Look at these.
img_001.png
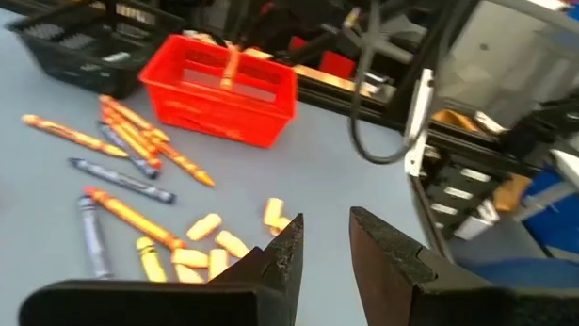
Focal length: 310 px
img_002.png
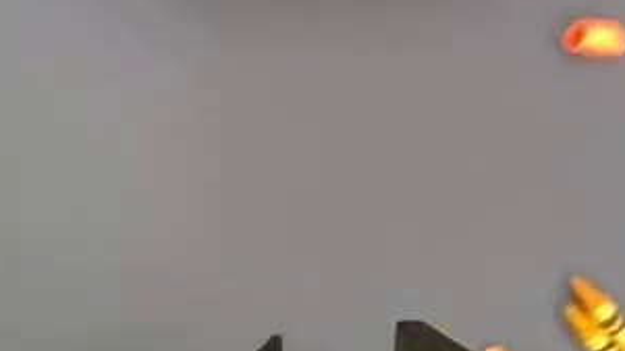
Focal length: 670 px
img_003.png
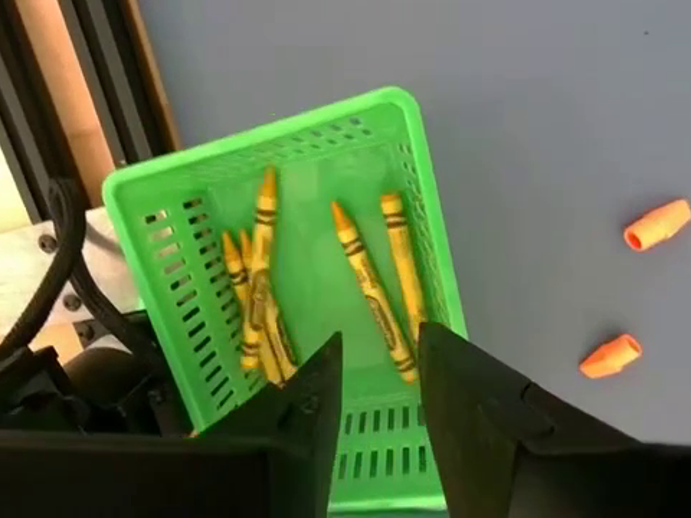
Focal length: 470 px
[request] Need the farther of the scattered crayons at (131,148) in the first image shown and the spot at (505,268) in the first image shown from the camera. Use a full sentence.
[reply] Looking at the scattered crayons at (131,148) in the first image shown and the spot at (505,268) in the first image shown, the one further back is the spot at (505,268) in the first image shown.
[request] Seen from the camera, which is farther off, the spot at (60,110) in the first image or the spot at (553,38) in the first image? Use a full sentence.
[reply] Ranking the spot at (60,110) in the first image and the spot at (553,38) in the first image by depth, the farther comes out as the spot at (553,38) in the first image.
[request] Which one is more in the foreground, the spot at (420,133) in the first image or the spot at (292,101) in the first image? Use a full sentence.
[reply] Out of the spot at (420,133) in the first image and the spot at (292,101) in the first image, closest to the camera is the spot at (292,101) in the first image.
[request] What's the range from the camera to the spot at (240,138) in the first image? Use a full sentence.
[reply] The distance between the camera and the spot at (240,138) in the first image comes out to 33.4 centimeters.
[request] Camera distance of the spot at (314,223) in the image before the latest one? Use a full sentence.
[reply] The spot at (314,223) in the image before the latest one is at a depth of 23.5 centimeters.
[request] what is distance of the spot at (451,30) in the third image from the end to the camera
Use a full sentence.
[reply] The distance between the camera and the spot at (451,30) in the third image from the end comes out to 39.4 centimeters.
